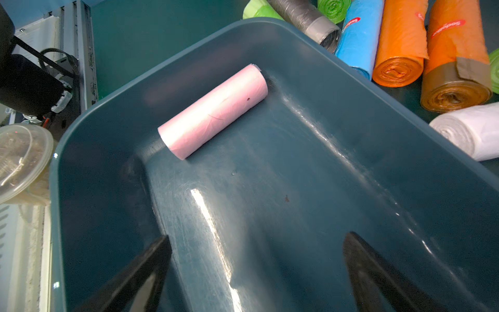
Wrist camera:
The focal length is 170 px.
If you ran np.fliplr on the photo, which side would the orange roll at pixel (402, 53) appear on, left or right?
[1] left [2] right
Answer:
[1]
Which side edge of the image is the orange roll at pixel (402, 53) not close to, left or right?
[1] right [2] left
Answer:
[2]
